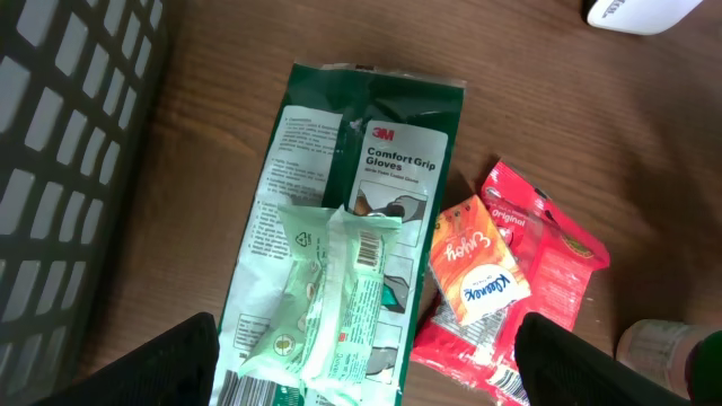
Sweeping the white barcode scanner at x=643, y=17 closer to the light green packet at x=311, y=350: fingers go on which side of the white barcode scanner, left or right, in the camera view?
Right
A caption banner slides in from one edge of the photo. From which edge, bottom or top, must it come to cover the white barcode scanner before the light green packet at x=311, y=350?
Top
If the image were wrongly displayed as its mirror image, which way would one look from the white barcode scanner to find the light green packet at x=311, y=350, right or left?
Right
If the white barcode scanner and the light green packet at x=311, y=350 were slid sideways until both sat on one line of sight from the camera, which would block the view of the other, the light green packet at x=311, y=350 or the white barcode scanner?
The light green packet
If a depth map placed the white barcode scanner at the distance where the light green packet at x=311, y=350 really is, would the mapped distance for the white barcode scanner be too low or too high?
Too low
